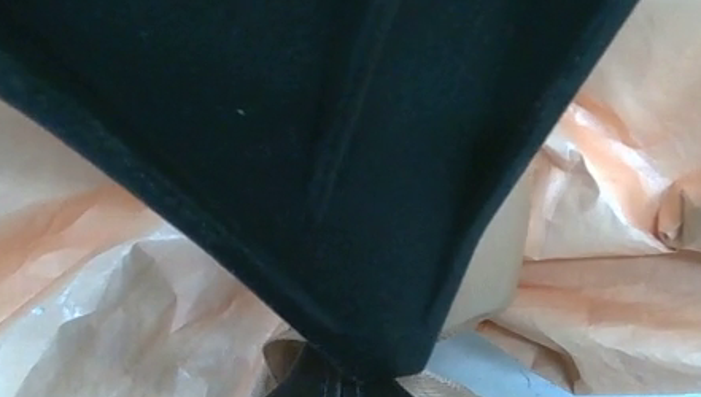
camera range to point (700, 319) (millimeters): 114
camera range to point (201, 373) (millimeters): 141
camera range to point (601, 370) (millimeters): 126
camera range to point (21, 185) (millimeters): 138
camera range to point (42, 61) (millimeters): 56
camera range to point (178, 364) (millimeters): 140
